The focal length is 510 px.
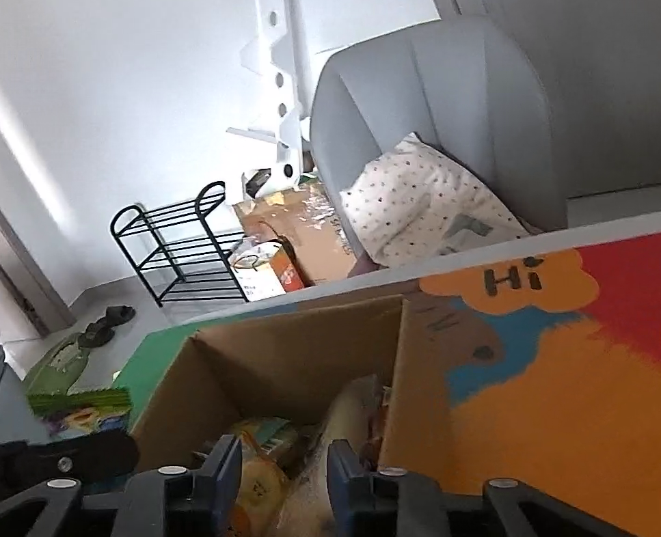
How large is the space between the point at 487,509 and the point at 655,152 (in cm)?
207.1

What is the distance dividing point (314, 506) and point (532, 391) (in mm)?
178

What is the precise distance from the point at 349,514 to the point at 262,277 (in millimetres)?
1750

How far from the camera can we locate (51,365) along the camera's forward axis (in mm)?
2378

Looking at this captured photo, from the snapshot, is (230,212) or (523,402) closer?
(523,402)

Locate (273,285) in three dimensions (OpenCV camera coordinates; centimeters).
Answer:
(-20.4, 6.2, 183.5)

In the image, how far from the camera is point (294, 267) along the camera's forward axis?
1.88 meters

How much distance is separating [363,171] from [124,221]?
1787 millimetres

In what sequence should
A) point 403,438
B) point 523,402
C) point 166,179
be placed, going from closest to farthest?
point 403,438 → point 523,402 → point 166,179

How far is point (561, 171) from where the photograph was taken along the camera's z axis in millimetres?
841

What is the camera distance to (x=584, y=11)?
1462 mm

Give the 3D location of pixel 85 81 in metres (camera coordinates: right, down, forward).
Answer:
(-1.090, -0.889, 2.037)

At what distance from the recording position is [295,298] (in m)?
0.55

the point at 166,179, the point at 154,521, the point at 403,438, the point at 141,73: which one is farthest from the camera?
the point at 166,179

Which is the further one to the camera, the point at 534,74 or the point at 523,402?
the point at 534,74

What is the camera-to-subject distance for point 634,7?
138.8cm

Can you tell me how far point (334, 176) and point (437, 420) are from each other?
0.76m

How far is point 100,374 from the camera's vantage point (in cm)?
210.0

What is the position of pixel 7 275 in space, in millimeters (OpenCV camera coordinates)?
(-1890, -3, 2584)

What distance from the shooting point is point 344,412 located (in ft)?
0.97

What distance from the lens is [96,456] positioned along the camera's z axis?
14.5 centimetres

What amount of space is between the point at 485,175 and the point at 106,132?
1862mm

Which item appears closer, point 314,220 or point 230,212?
point 314,220
